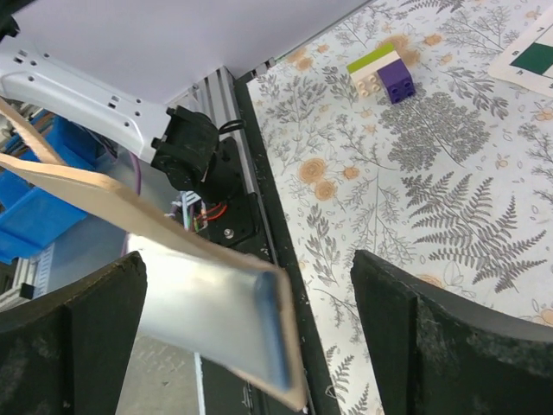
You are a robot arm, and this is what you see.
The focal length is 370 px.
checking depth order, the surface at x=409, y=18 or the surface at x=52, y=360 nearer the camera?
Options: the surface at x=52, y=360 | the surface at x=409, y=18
the surface at x=52, y=360
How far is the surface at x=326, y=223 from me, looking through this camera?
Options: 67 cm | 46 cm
46 cm
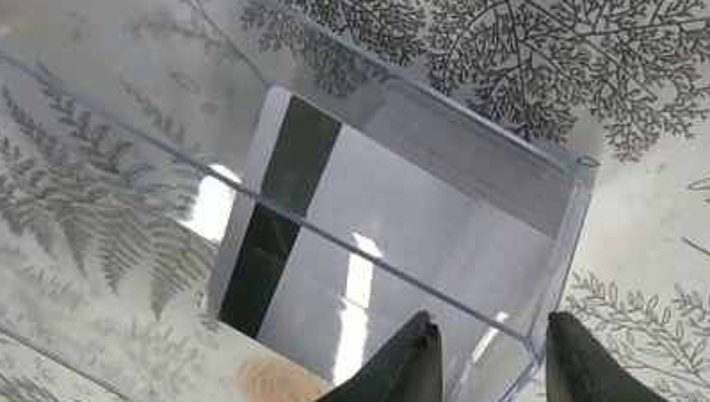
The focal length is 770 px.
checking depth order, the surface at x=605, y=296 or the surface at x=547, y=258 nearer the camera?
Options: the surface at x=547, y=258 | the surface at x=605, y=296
the surface at x=547, y=258
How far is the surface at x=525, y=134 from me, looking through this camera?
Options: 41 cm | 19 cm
19 cm
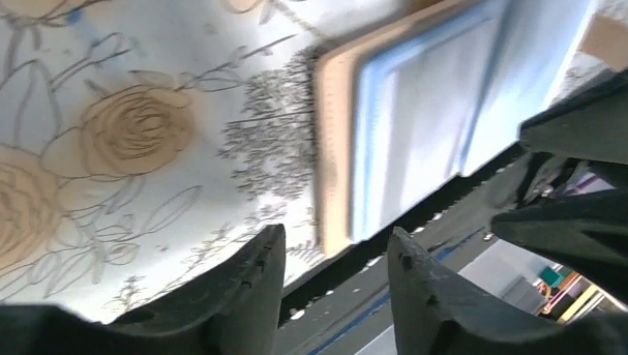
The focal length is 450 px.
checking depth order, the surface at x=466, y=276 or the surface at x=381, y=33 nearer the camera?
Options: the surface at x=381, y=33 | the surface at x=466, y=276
the surface at x=381, y=33
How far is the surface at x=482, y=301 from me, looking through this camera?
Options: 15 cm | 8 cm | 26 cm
8 cm
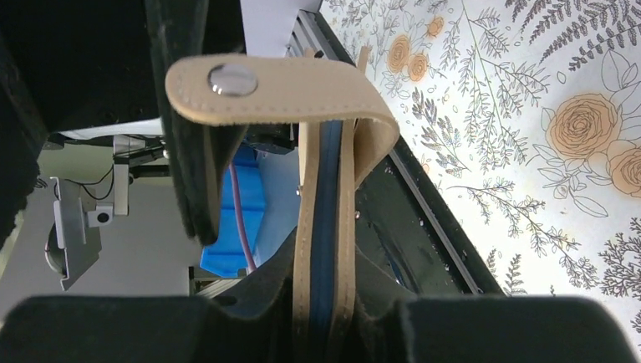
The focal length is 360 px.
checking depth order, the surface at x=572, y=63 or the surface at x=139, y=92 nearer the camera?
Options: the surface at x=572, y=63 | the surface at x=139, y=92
the surface at x=139, y=92
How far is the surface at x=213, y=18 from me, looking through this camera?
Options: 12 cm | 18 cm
12 cm
